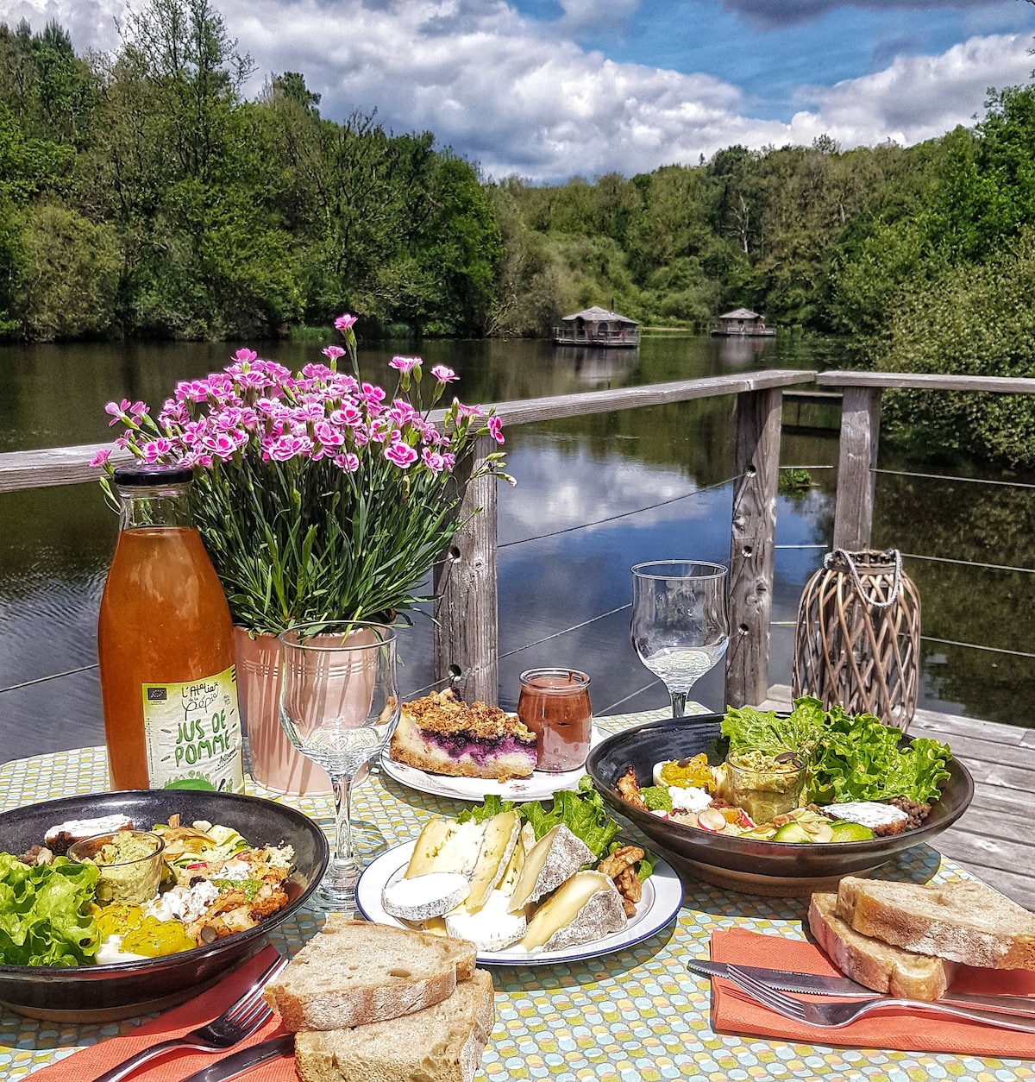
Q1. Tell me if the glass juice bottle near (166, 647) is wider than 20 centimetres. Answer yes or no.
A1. No.

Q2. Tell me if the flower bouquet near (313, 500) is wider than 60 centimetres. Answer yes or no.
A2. No.

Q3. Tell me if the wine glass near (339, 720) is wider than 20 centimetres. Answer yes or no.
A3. No.

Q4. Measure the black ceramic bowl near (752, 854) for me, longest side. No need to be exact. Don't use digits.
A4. Twenty-three centimetres.

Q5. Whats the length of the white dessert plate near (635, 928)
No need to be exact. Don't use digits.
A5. Nineteen centimetres.

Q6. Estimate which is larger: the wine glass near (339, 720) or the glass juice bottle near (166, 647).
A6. The glass juice bottle.

